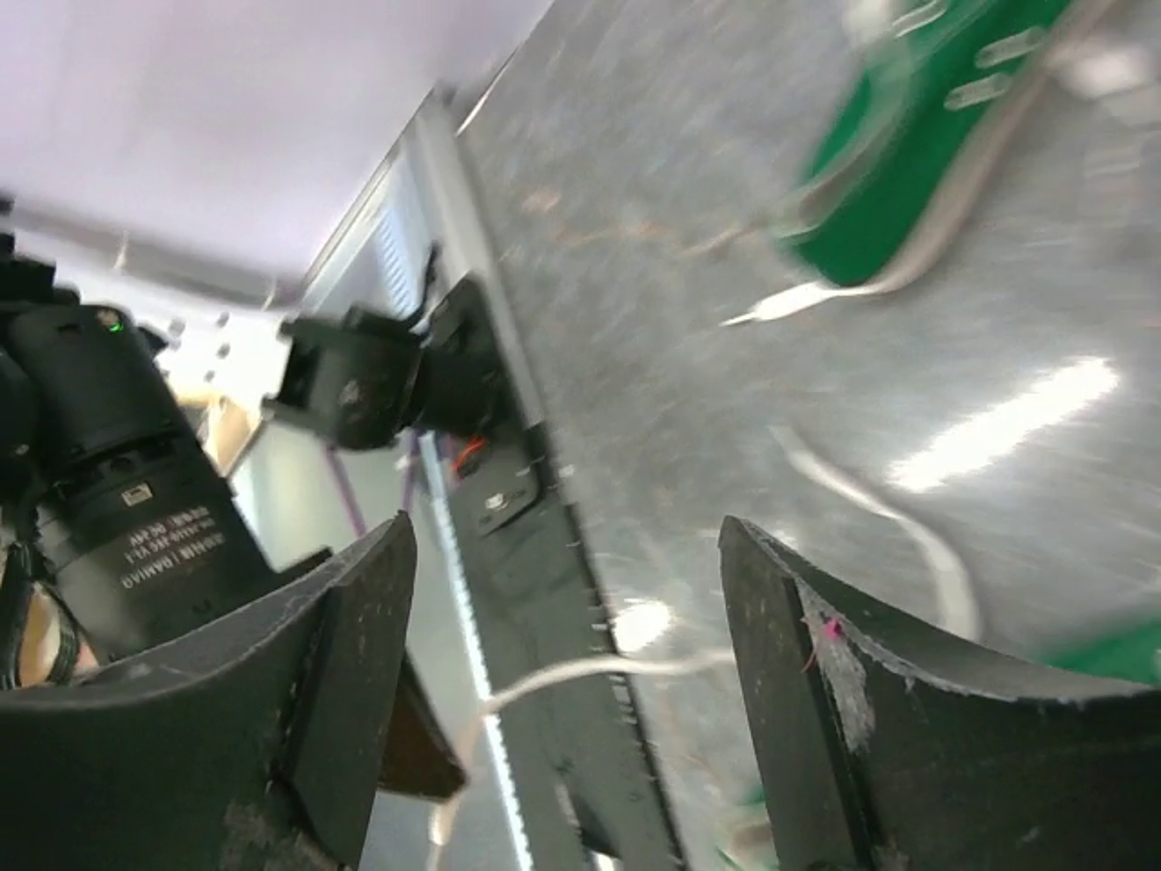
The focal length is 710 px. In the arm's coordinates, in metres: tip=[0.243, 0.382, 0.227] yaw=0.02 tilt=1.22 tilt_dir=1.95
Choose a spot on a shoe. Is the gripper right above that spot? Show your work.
Shoe: at (926, 147)
Spot straight below the gripper: (923, 560)
Error right in the image ≈ 0.036 m
Error up in the image ≈ 0.153 m
Image right, in the arm's axes = (cos(yaw), sin(yaw)) = (cos(0.02), sin(0.02)) = (1.000, 0.020)
Image up, in the arm's axes = (-sin(yaw), cos(yaw)) = (-0.020, 1.000)
Move = error right * image right + error up * image up = 0.036 * (1.000, 0.020) + 0.153 * (-0.020, 1.000) = (0.033, 0.154) m
New position = tip + move = (0.243, 0.382) + (0.033, 0.154) = (0.276, 0.536) m
Length of the move = sqrt(0.033^2 + 0.154^2) = 0.157 m
Lined up (within 0.02 m)? 0.157 >= 0.02, so no
